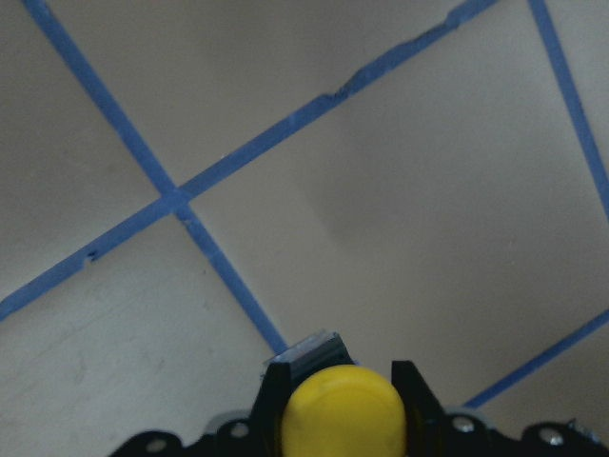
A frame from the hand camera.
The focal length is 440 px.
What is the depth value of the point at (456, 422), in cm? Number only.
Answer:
11.1
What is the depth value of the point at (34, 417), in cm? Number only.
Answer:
26.1
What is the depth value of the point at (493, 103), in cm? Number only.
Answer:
26.5
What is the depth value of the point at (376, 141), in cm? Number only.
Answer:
25.9
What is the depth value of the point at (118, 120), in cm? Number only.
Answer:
23.4
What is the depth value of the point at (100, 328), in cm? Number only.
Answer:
25.6
